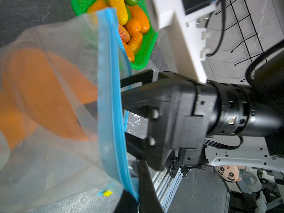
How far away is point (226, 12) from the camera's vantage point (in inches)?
20.01

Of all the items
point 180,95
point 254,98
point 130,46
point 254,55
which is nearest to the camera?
point 180,95

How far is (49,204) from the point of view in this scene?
0.253 meters

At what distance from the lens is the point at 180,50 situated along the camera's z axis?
106 millimetres

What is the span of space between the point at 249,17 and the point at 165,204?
749 mm

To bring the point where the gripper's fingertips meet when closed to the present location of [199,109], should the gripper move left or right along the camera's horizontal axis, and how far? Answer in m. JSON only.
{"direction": "right", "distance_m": 0.044}

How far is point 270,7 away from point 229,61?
20.0cm

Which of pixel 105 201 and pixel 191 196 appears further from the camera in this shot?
pixel 191 196

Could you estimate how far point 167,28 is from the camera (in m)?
0.106

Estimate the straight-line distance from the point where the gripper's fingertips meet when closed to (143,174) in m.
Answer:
0.018

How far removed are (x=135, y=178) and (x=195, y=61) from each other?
0.309 ft

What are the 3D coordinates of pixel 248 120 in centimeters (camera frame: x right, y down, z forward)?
(9.8, 1.2, 11.2)

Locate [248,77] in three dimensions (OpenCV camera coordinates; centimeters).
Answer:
(10.0, -2.6, 11.4)

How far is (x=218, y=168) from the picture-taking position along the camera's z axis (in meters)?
0.774

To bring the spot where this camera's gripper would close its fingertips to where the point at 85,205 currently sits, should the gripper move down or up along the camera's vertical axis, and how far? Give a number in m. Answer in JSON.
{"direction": "down", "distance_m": 0.179}

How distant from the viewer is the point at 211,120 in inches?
4.27

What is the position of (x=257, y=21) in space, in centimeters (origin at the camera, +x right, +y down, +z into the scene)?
(45.2, -31.3, 46.6)

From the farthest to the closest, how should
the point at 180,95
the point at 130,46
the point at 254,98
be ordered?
the point at 130,46, the point at 254,98, the point at 180,95

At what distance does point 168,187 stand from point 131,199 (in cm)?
50.4

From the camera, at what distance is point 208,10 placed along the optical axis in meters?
0.094

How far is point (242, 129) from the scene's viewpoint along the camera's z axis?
11.7cm

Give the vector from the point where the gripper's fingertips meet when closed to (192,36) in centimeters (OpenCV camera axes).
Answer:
(4.4, -10.1, 0.1)

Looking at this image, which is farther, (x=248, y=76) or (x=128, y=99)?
(x=248, y=76)

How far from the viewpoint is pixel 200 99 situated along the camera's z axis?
0.285 feet

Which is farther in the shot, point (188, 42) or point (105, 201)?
point (105, 201)

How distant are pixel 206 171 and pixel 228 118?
0.737 metres

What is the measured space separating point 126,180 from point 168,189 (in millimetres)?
496
